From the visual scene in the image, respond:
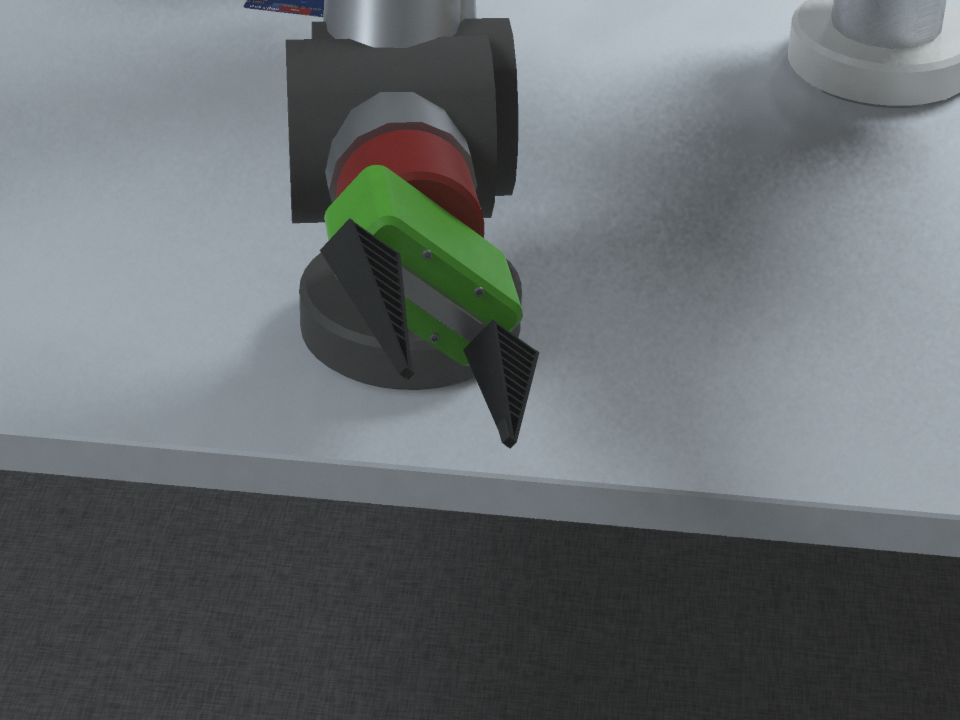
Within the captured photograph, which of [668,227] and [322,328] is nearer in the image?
[322,328]

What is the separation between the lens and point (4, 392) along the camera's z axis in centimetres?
122.8

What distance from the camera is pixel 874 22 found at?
5.013 feet

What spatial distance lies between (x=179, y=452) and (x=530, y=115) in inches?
17.48

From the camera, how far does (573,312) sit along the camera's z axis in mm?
1310

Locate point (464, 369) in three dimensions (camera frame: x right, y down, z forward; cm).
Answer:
(-0.9, 0.6, 123.7)

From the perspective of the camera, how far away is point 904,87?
1.522m

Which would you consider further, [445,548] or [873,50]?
[445,548]

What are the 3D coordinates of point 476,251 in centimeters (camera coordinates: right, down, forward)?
(-0.2, -5.4, 105.0)

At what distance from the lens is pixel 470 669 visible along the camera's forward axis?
207.9 cm

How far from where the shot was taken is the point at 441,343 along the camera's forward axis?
1.039 metres

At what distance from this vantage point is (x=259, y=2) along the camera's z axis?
5.412 ft

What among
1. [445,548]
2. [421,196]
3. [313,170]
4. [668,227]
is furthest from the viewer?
[445,548]

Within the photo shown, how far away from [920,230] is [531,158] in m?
0.269

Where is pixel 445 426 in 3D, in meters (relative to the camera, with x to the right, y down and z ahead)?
(-0.020, 0.038, 1.212)

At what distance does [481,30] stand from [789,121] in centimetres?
40.7

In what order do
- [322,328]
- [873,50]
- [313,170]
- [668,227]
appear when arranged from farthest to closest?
[873,50] → [668,227] → [322,328] → [313,170]

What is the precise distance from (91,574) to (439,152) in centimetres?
120.7

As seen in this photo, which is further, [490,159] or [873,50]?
[873,50]

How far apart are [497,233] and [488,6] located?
33.4 centimetres

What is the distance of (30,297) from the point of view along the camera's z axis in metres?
1.309

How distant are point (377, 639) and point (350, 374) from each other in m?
0.912

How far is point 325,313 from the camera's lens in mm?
1241
